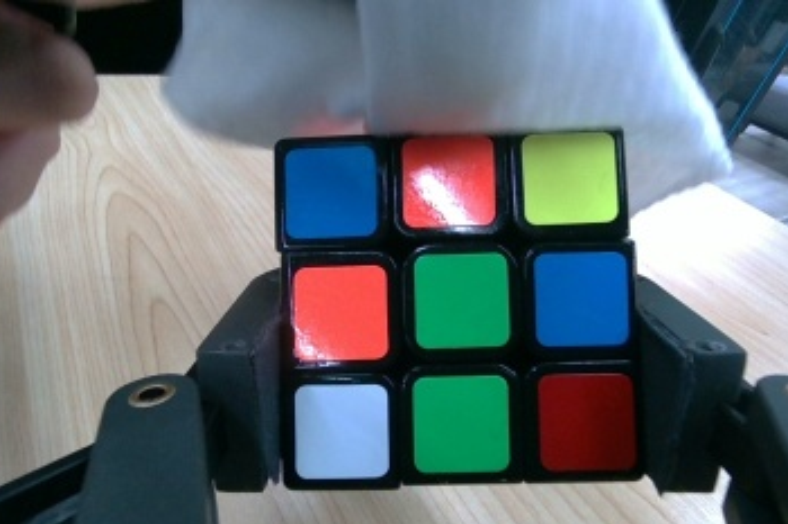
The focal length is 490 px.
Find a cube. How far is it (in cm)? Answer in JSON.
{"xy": [460, 304], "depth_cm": 8.1}
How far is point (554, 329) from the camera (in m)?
0.08
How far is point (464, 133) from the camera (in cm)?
8.4
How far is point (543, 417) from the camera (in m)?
0.08
